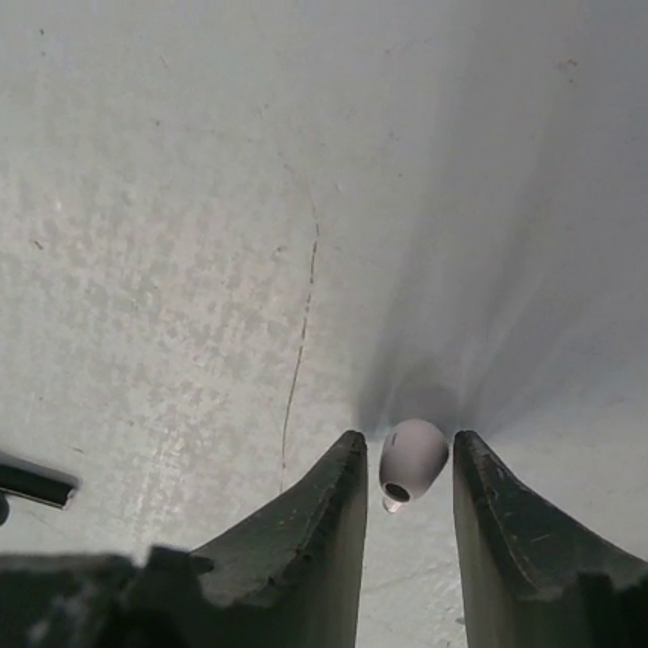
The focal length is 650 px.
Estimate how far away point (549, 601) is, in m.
0.05
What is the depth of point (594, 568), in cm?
7.2
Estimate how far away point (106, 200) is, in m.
0.12
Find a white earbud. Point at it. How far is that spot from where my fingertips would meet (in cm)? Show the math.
Where the fingertips would meet: at (407, 441), depth ≈ 14.9 cm
White earbud: at (416, 446), depth ≈ 14.3 cm
Ahead = object depth − fingertip depth = 14.3 − 14.9 = -0.6 cm
Right of the fingertips ≈ 0.2 cm
Down from the fingertips ≈ 0.0 cm
Distance = √(ahead² + right² + down²) = √((-0.6)² + 0.2² + 0.0²) = 0.6 cm
